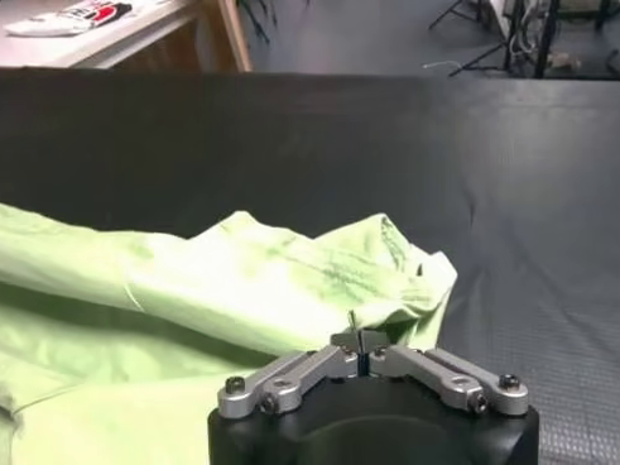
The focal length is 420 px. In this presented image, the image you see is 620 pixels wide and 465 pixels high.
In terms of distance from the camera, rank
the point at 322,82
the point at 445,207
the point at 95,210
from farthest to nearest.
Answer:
the point at 322,82, the point at 95,210, the point at 445,207

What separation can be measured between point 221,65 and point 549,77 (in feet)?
5.849

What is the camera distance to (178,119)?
514 mm

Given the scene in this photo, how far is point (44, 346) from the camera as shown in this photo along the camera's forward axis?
276mm

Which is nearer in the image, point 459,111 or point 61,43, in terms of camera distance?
point 459,111

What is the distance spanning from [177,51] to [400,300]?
1.127 m

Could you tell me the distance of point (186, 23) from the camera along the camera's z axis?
3.675 ft

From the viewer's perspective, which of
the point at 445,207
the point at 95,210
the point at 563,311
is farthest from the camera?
the point at 95,210

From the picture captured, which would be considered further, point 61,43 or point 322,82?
point 61,43

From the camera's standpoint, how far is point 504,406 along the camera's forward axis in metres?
0.139

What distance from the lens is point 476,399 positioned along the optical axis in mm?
142

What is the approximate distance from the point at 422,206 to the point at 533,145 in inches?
5.34

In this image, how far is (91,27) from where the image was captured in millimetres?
890

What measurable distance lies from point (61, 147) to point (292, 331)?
0.411 metres

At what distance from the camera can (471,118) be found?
0.421 m

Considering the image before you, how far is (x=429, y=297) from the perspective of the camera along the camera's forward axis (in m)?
0.249

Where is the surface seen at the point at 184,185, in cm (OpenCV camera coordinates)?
(-11.8, -4.5, 40.7)

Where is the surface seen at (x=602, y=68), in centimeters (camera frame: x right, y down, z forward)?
(158.2, -88.3, 213.1)

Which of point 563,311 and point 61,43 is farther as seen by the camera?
point 61,43

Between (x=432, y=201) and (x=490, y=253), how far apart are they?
7.0 centimetres

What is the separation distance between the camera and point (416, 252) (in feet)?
0.889

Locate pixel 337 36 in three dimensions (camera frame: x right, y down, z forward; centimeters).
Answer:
(21.3, -146.4, 310.9)

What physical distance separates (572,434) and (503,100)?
0.354 m
